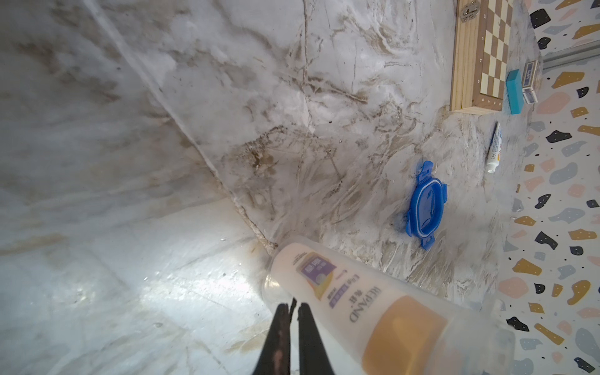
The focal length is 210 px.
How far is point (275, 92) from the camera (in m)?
0.166
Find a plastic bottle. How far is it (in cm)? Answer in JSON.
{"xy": [357, 299], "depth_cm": 10.8}
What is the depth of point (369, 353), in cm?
9.1
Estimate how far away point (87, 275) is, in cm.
11.8
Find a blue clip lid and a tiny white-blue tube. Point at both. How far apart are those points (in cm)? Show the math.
Blue clip lid: at (426, 204), depth ≈ 31.6 cm
Tiny white-blue tube: at (496, 147), depth ≈ 42.6 cm
Gap across the image ≈ 23.3 cm
Depth gap = 42.6 - 31.6 = 11.0 cm
Straight-line distance = √(gap across the image² + depth gap²) = √(23.3² + 11.0²) = 25.8 cm
